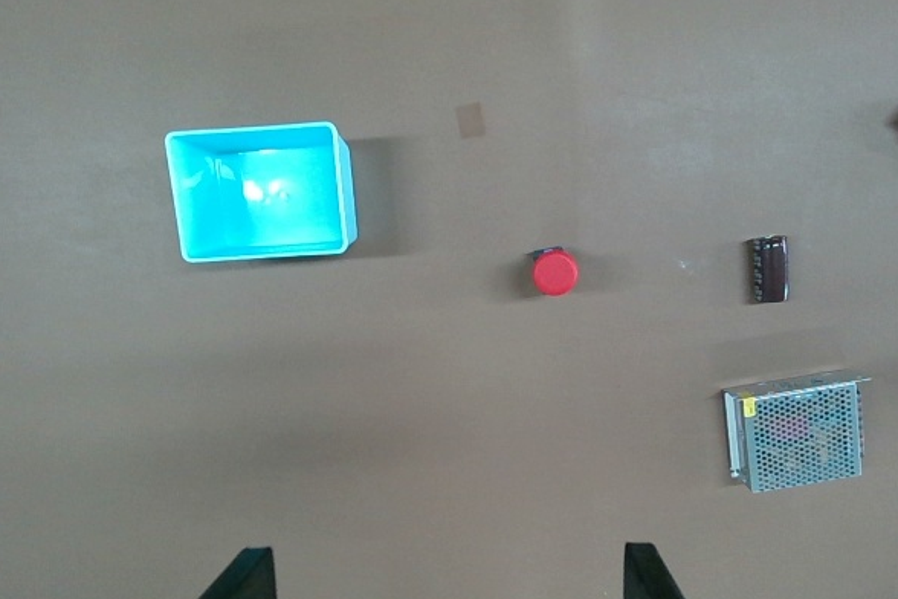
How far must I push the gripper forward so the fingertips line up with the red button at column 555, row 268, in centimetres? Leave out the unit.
35.3
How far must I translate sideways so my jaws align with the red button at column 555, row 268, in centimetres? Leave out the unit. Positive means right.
6.5
